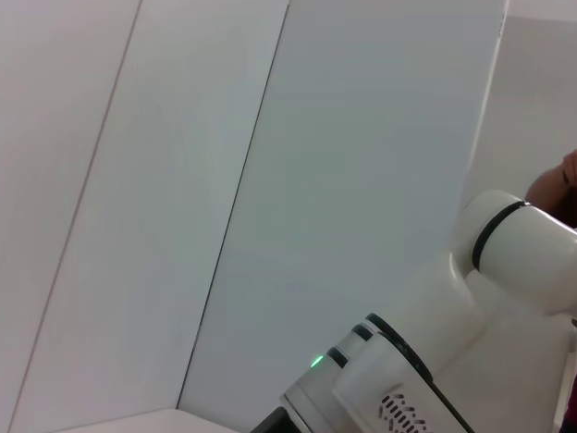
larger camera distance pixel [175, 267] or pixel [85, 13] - Pixel [175, 267].
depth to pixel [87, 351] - 744 mm.
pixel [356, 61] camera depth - 1040 mm.
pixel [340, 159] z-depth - 1014 mm.
